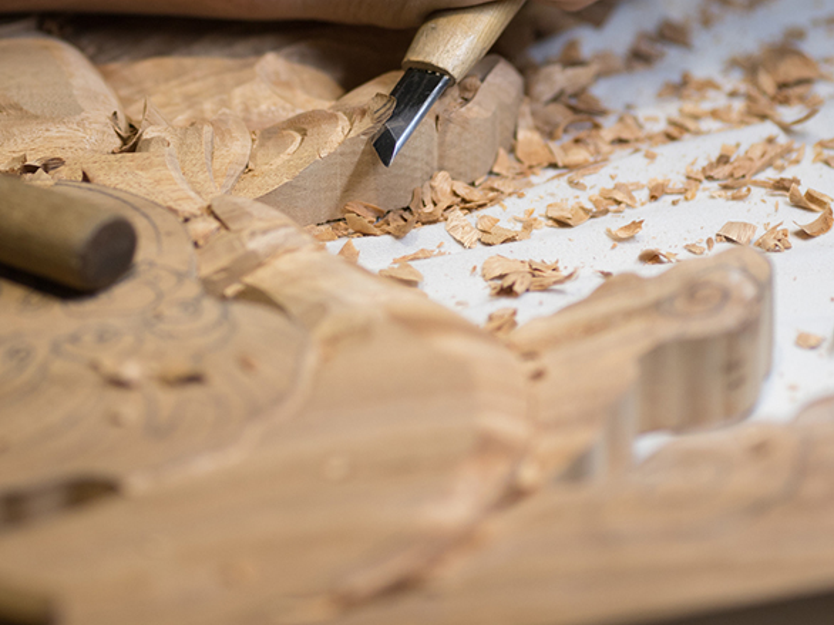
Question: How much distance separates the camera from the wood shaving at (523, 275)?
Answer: 373 mm

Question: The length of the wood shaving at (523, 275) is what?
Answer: 21 mm

